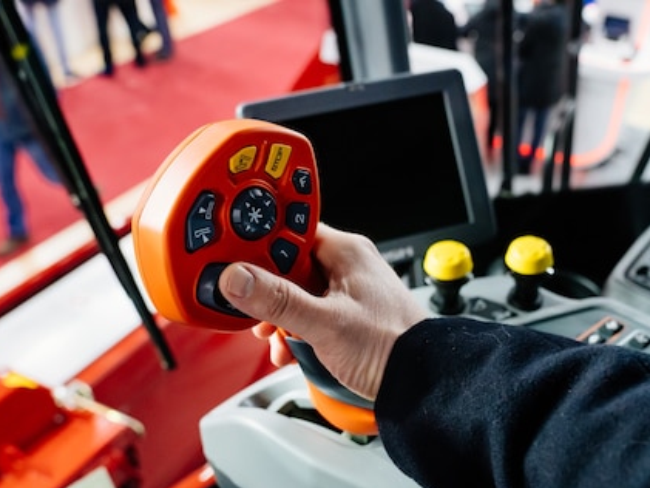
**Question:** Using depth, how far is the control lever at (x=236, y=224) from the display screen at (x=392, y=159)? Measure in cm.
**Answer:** 30.6 cm

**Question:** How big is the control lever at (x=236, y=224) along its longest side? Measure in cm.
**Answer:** 20.8 cm

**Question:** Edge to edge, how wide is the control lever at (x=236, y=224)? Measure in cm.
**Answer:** 12.1 cm

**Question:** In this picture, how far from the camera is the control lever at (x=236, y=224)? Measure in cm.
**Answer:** 57.6 cm

